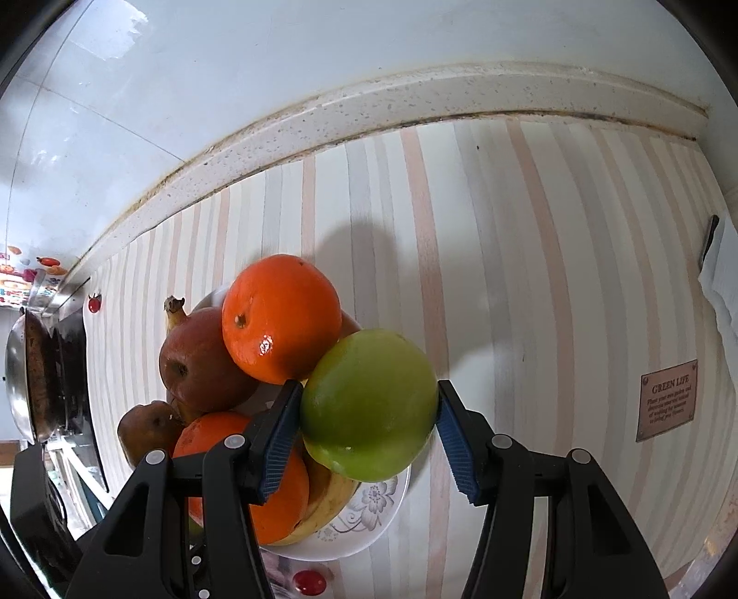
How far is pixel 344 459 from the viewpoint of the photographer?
3.56 inches

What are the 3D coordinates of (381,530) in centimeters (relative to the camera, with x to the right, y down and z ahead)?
(0.9, 12.8, 13.2)

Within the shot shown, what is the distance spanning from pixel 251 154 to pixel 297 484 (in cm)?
24.9

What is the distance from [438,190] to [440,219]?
2.2 centimetres

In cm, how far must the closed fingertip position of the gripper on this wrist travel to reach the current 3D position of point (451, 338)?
6.5

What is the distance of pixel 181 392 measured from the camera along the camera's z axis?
0.130 meters

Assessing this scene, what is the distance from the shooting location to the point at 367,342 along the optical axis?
103 mm

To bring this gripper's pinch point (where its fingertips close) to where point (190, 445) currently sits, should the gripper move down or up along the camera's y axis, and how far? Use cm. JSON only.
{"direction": "down", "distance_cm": 3.1}

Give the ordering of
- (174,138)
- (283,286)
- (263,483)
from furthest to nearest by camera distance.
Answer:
(174,138) → (283,286) → (263,483)

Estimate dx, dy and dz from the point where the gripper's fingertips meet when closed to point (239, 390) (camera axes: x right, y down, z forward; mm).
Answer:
(-72, 7, 15)

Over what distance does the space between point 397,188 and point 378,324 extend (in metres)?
0.096

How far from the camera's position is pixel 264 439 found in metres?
0.074

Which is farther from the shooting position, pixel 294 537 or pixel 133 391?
pixel 133 391

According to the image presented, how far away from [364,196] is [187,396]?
6.82 inches

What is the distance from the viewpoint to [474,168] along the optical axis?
170 millimetres

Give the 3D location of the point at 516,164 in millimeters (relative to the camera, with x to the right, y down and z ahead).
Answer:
(105, -105, 160)

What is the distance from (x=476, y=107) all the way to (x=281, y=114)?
151 millimetres

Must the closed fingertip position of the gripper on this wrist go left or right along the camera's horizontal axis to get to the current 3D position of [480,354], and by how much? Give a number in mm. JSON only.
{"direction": "right", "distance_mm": 67}

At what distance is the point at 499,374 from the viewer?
0.506 feet

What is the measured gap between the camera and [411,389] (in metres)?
0.094

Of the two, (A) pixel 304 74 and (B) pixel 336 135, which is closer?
(A) pixel 304 74

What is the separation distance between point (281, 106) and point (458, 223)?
6.36 inches

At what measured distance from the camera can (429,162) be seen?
180 mm

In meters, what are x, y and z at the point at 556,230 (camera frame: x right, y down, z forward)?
(0.123, -0.053, 0.149)

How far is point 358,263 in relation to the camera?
0.189 metres

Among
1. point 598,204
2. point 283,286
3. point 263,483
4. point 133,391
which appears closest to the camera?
point 263,483

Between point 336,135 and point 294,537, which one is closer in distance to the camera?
point 294,537
